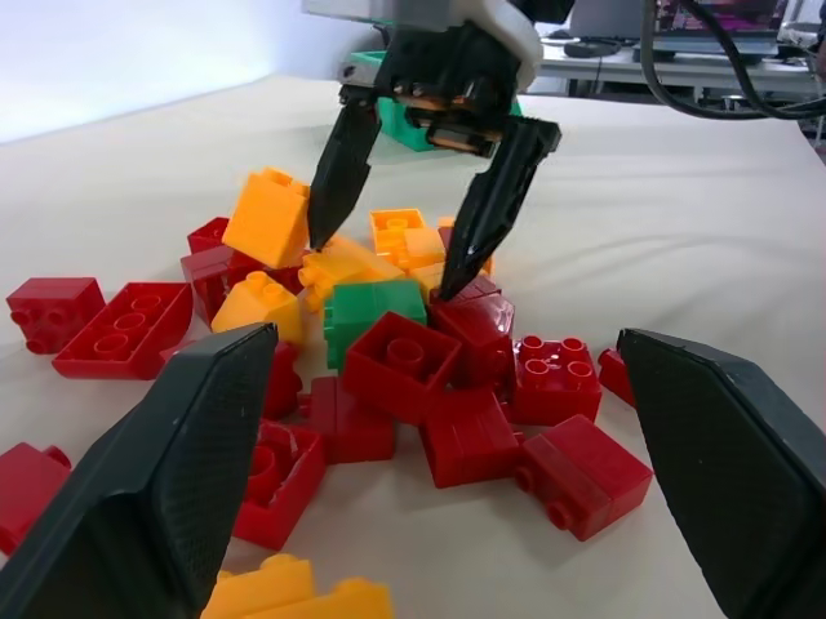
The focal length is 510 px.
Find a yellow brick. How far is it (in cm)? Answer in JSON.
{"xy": [267, 225], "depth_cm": 22.9}
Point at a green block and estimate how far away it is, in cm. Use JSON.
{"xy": [354, 308], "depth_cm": 20.2}
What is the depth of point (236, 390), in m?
0.080
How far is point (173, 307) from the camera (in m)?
0.225
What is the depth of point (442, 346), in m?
0.179
